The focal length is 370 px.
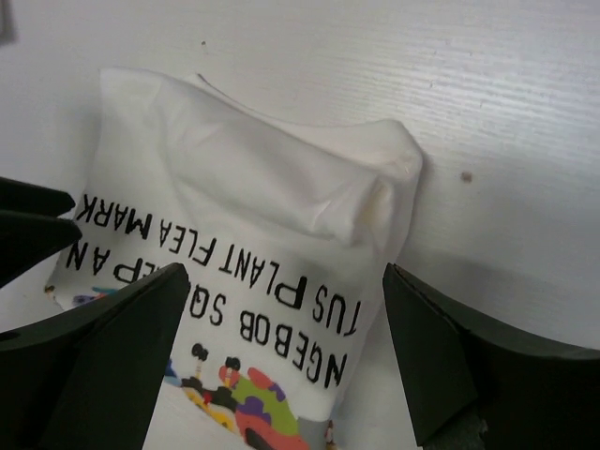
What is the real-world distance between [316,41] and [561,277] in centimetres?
19.6

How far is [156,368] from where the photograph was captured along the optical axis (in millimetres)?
118

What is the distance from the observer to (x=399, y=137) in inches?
8.50

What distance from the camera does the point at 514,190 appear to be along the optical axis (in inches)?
7.66

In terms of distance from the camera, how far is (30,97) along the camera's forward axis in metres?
0.38

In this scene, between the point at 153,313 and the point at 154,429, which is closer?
the point at 153,313

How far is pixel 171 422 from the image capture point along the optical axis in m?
0.37

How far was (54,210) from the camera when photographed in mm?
265

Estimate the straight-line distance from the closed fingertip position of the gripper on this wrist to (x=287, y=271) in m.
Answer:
0.07

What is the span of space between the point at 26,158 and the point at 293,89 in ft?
1.13

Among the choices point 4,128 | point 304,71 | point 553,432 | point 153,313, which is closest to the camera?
point 553,432

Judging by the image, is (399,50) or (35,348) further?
(399,50)

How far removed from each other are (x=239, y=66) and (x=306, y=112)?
6.3cm

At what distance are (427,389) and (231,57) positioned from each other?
9.73 inches

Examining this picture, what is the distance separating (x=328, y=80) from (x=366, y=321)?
0.15m

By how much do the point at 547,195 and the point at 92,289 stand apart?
313 millimetres

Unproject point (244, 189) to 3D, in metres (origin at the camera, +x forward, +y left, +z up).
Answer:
(0.215, 0.033, 0.024)

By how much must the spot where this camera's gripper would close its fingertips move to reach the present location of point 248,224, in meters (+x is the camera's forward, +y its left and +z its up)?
(0.082, 0.026, 0.020)

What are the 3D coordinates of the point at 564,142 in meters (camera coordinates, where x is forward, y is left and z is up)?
(0.181, -0.132, 0.044)

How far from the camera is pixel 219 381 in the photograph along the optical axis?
0.25 meters

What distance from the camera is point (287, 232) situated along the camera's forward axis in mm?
212

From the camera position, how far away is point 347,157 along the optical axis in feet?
0.76

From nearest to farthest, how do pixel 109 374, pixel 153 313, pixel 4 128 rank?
1. pixel 109 374
2. pixel 153 313
3. pixel 4 128

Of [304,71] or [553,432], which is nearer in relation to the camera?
[553,432]

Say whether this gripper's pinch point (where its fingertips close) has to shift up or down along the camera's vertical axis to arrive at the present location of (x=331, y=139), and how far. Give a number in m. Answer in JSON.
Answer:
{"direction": "up", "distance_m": 0.075}

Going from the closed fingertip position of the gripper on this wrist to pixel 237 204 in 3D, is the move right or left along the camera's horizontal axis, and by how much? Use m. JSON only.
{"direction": "left", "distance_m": 0.032}

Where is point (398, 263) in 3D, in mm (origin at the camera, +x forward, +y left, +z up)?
(231, -62, -21)
